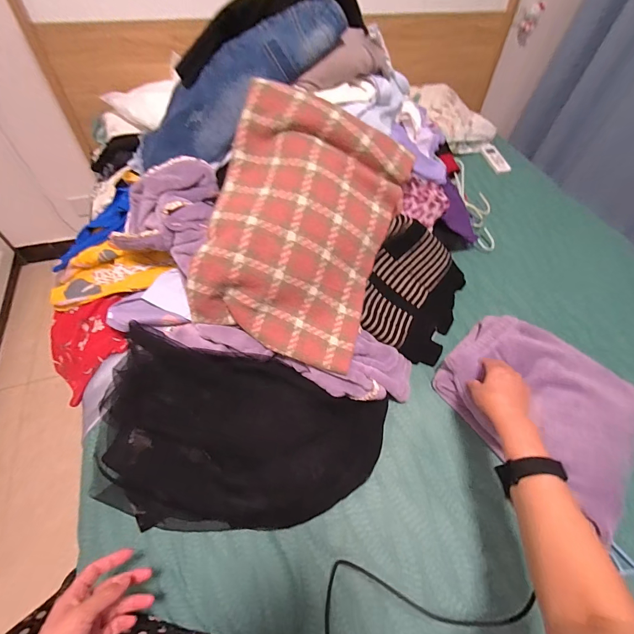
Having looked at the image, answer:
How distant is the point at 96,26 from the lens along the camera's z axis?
1007mm

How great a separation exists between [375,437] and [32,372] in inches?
51.45

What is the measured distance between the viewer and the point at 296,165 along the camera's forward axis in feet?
1.889

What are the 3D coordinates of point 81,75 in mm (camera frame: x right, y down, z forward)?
(-740, -759, 1030)

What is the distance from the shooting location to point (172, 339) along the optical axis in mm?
568

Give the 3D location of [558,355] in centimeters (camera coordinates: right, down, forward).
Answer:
(45.2, 7.3, 61.3)

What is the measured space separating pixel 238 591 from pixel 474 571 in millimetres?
340

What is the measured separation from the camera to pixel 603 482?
0.483 meters

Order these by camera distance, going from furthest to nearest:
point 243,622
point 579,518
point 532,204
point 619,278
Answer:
point 532,204 > point 619,278 > point 243,622 > point 579,518

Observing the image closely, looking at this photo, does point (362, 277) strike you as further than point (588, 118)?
No

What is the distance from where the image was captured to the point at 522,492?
1.253 ft

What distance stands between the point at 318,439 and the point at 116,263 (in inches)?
22.24

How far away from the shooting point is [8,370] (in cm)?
118.8

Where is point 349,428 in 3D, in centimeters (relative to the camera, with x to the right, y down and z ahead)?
(5.5, 18.9, 55.8)

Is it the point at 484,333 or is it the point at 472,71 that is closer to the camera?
the point at 484,333

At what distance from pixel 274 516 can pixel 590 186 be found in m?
1.832

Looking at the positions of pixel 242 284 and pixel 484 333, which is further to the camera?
pixel 484 333

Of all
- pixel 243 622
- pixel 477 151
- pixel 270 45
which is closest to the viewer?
pixel 243 622

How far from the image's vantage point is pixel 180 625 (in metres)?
0.460

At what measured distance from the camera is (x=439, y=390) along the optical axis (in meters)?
0.626

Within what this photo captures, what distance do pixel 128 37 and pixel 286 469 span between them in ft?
4.564

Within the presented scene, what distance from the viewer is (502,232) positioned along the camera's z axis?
94.0cm

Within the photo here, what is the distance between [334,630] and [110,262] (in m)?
0.771
